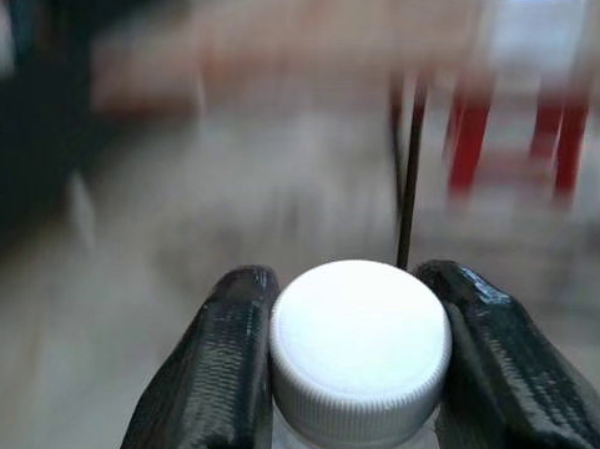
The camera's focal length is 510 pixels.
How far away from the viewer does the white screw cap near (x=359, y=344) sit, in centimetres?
About 7.6 centimetres
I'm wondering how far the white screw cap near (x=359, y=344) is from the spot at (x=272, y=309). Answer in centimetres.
About 1.6 centimetres
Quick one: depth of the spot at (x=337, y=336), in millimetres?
About 77 millimetres
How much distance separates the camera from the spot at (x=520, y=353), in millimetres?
About 65 millimetres
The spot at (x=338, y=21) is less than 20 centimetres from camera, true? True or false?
False
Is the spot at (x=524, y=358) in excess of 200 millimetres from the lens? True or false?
False
